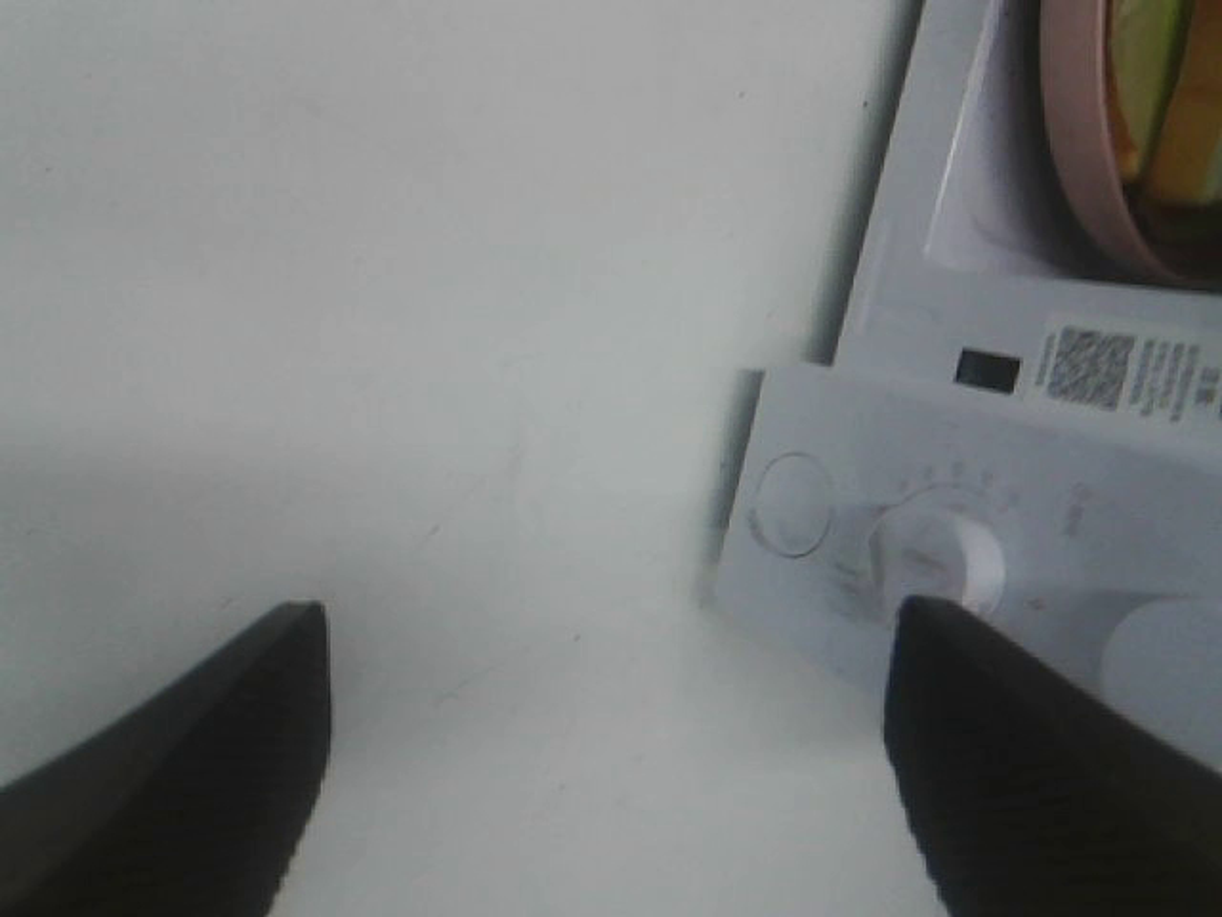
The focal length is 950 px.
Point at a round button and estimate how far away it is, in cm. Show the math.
Pixel: (791, 511)
Edge pixels: (780, 555), (805, 455)
Span in the image = √((805 − 780)² + (555 − 455)²) = 103 px
Physical span ≈ 3.7 cm
Distance = focal length × physical span ÷ span in the image = 950 × 3.7 ÷ 103 = 34.1 cm
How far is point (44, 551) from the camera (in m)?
0.248
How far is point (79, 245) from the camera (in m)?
0.237
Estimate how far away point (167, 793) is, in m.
0.078
